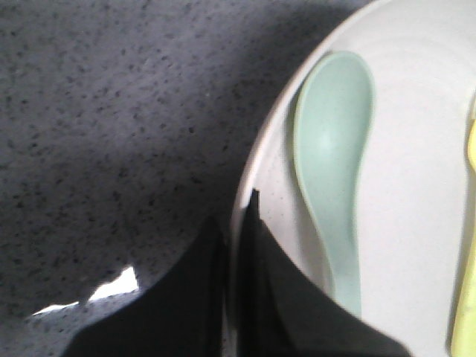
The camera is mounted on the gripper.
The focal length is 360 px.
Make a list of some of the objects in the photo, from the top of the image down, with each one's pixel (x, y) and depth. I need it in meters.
light green spoon: [334, 112]; 0.169 m
white bowl: [414, 208]; 0.201 m

